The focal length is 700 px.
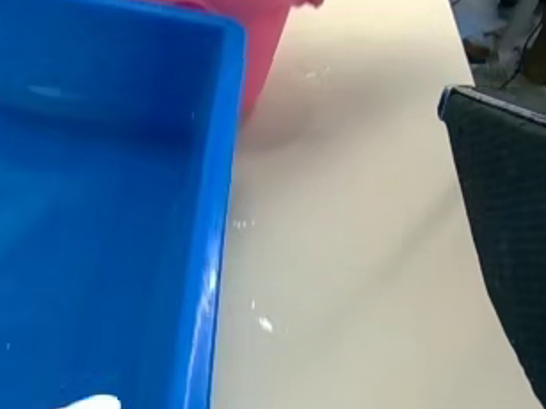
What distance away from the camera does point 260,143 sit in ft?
1.266

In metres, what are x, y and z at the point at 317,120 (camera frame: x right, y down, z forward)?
(0.025, -0.050, 0.415)

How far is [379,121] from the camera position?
0.429 meters

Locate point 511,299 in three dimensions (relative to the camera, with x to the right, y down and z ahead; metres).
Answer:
(0.028, 0.011, 0.089)

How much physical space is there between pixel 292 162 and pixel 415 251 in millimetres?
78

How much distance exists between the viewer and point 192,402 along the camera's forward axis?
0.570ft

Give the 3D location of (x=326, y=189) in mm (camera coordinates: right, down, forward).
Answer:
(26, -8, 371)

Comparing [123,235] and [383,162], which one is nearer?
[123,235]

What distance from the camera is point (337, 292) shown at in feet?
1.041

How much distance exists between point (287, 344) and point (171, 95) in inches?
4.92

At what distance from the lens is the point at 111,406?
0.762 feet

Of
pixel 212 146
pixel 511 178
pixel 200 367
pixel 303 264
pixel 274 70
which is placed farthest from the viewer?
pixel 274 70

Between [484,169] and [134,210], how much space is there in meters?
0.228

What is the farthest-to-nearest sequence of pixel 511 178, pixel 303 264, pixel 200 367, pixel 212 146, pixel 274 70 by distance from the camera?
pixel 274 70, pixel 303 264, pixel 212 146, pixel 200 367, pixel 511 178

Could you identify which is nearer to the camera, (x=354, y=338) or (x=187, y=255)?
(x=187, y=255)

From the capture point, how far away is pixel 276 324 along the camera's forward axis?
29.2cm

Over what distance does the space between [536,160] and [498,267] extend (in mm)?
16

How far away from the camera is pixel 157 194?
12.44 inches

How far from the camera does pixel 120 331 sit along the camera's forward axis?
0.254 m

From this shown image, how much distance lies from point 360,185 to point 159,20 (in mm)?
142

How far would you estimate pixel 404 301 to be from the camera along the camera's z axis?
32.4cm
